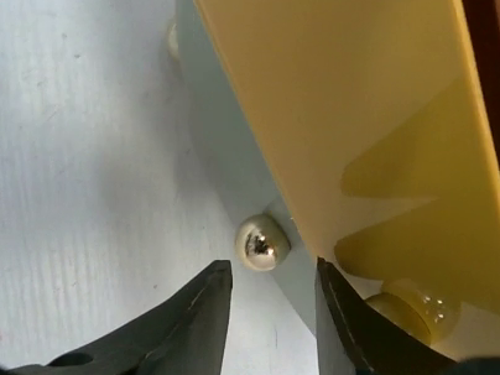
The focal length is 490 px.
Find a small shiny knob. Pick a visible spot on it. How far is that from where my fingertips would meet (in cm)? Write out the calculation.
Where the fingertips would meet: at (271, 271), depth ≈ 14.9 cm
Small shiny knob: at (262, 244), depth ≈ 18.9 cm
Forward = object depth − fingertip depth = 18.9 − 14.9 = 4.0 cm
Right of the fingertips ≈ -0.5 cm
Down from the fingertips ≈ -0.6 cm
Straight-line distance = √(forward² + right² + down²) = √(4.0² + (-0.5)² + (-0.6)²) = 4.1 cm
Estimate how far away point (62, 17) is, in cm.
19.1
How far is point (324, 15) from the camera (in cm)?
10.2
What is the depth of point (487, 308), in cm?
11.6
